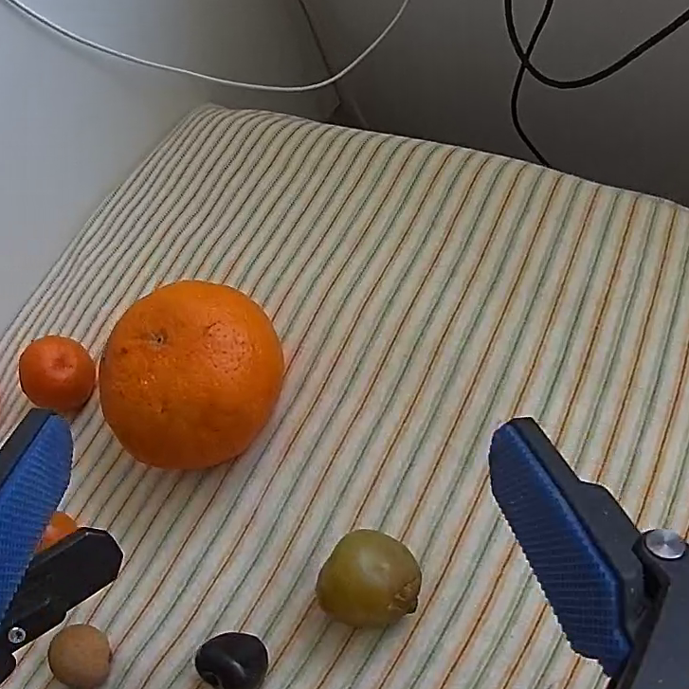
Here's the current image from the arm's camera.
Sorting by position in the frame with the lowest in the image listed first, which of the green fruit at [372, 576] or the big orange at [193, 367] comes first? Answer: the green fruit
Is a small rightward camera yaw a good way to centre the big orange at [193, 367]? Answer: no
Which of the big orange at [193, 367] or the green fruit at [372, 576] would throw a shadow covering more area if both stood equally far from a single light? Answer: the big orange
Listing the big orange at [193, 367] and the green fruit at [372, 576] by position from left to right, someone accidentally reversed the order. Which ended up first, the big orange at [193, 367] or the green fruit at [372, 576]? Answer: the green fruit
